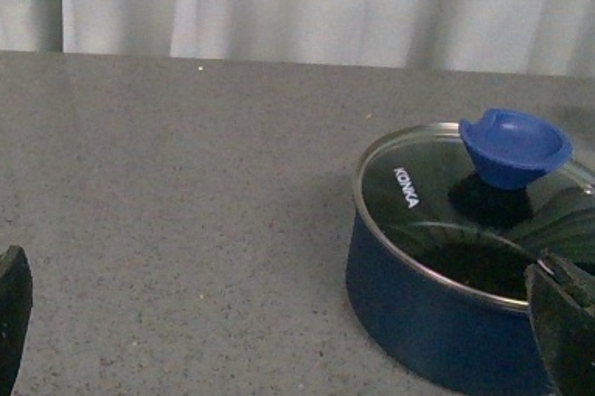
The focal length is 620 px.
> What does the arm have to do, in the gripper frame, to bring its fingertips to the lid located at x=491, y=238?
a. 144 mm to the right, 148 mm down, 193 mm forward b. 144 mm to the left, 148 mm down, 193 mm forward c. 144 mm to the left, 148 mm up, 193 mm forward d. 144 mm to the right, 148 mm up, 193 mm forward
a. 144 mm to the right, 148 mm down, 193 mm forward
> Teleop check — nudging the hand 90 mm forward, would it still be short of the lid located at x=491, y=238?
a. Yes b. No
a. Yes
